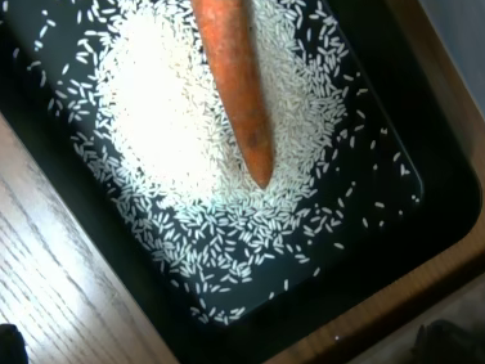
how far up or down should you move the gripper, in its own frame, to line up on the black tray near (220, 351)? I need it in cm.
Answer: Down: 12.1 cm
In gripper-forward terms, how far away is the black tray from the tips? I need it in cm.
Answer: 11.3 cm
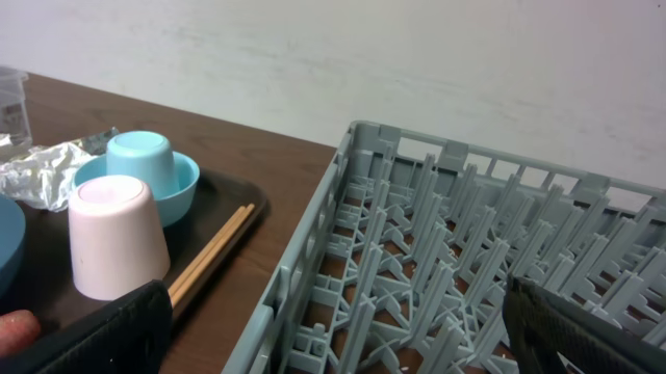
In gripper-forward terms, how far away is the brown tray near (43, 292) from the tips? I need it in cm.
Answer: 13.6 cm
